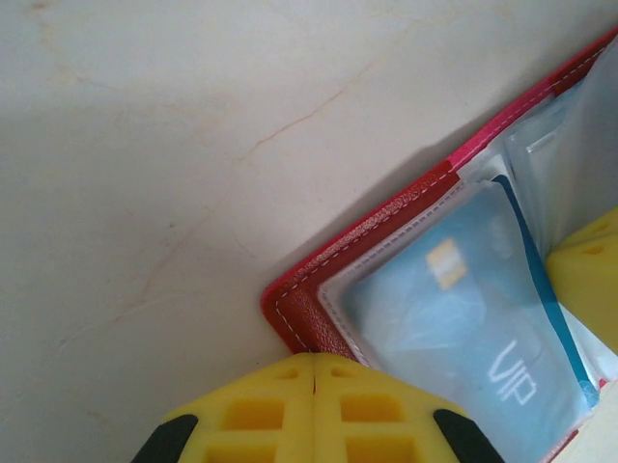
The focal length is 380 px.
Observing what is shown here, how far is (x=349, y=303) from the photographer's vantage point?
0.302 ft

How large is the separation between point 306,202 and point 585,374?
0.110m

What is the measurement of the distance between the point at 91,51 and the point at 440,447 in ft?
0.295

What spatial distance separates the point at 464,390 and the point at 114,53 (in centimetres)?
11.8

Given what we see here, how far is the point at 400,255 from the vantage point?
0.095 m

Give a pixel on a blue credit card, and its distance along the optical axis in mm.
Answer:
[463,323], 102 mm

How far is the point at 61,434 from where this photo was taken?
78 mm

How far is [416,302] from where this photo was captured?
97mm

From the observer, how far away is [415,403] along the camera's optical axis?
6.6cm

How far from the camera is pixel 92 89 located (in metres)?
0.071

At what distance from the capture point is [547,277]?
0.110 meters

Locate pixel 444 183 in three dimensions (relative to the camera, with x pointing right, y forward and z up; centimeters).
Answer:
(3.5, 9.8, 1.2)

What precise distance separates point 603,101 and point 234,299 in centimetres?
12.1

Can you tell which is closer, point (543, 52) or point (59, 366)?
point (59, 366)

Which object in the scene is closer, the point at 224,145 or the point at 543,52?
the point at 224,145

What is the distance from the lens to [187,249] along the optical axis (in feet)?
0.267

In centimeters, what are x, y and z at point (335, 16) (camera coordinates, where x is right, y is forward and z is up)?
(0.6, 8.6, 4.9)

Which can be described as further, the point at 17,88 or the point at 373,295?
the point at 373,295
